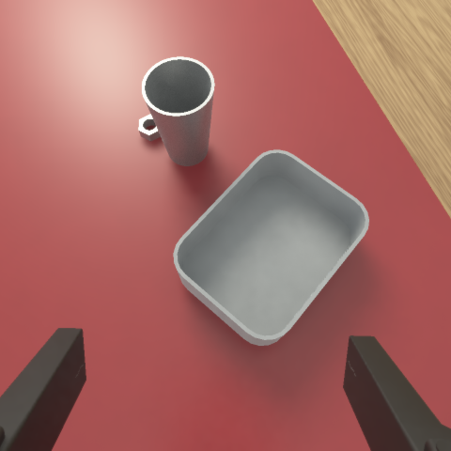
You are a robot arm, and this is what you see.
Query: If I want the fingers aimed exactly at the nut, how do I shift them without going forward?
Result: left: 8.3 centimetres, up: 4.8 centimetres
Query: I need the distance from the fingertips to the cup.
Result: 36.2 centimetres
Query: I wonder which is closer to the gripper fingertips, pixel (304,299) or pixel (331,153).
Result: pixel (304,299)
Query: Is the separation between pixel (259,312) and the tool tip below 67 centimetres?
Result: yes
Query: Would the gripper still be short of the nut after advancing 21 centimetres in the direction it points?
Result: yes
